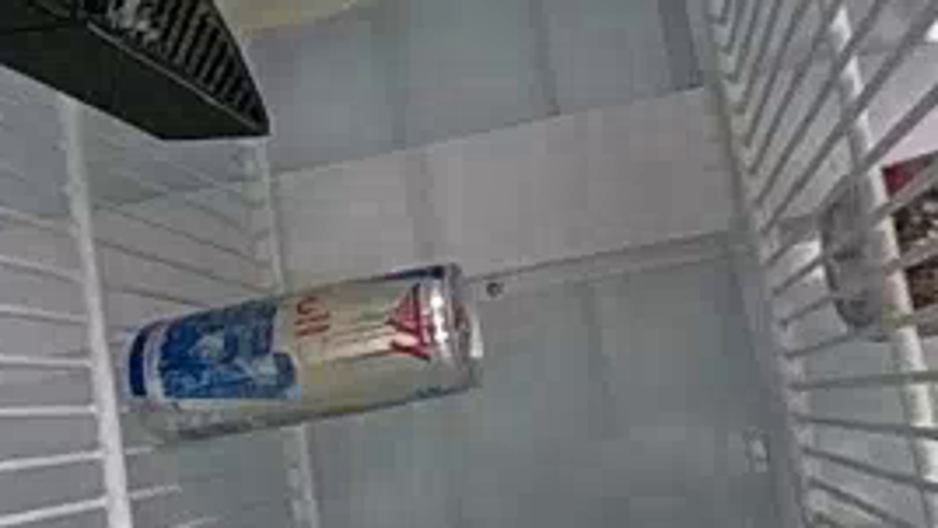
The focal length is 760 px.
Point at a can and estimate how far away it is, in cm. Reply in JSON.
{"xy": [358, 347], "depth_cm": 28.3}
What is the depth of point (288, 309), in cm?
29.3
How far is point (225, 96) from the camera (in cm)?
15.6
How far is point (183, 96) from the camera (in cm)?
15.0
